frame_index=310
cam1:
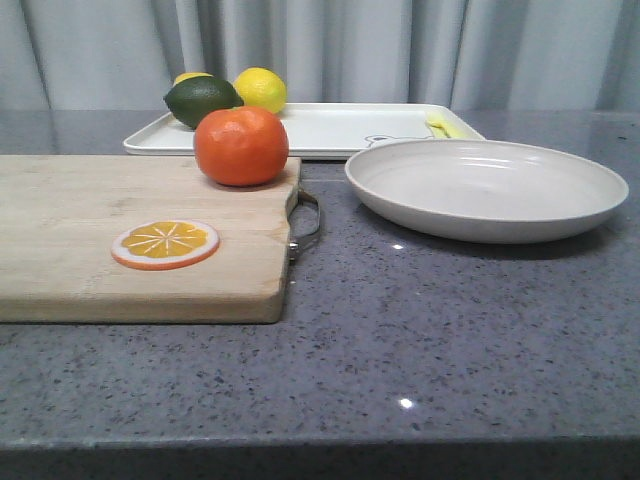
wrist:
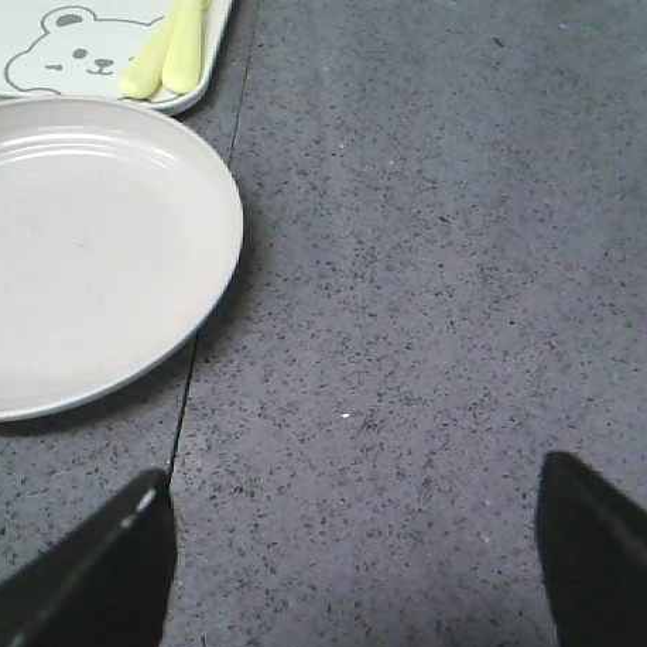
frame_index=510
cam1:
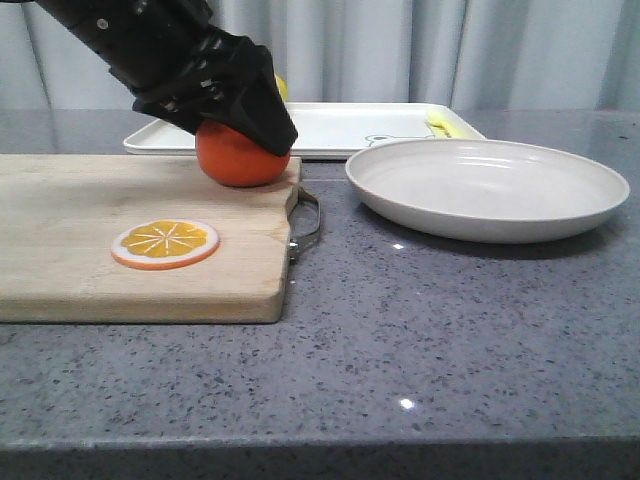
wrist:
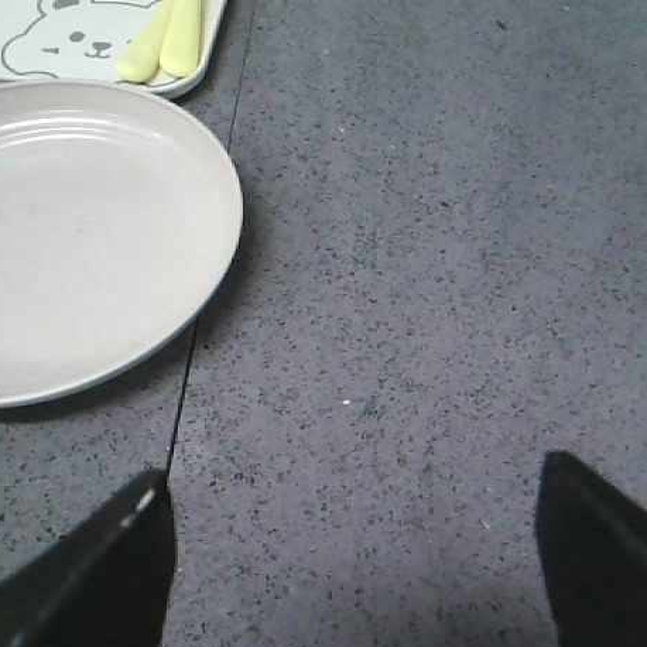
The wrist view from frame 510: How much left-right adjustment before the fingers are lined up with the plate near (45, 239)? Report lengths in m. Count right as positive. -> -0.157
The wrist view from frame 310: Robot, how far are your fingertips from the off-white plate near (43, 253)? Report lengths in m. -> 0.294
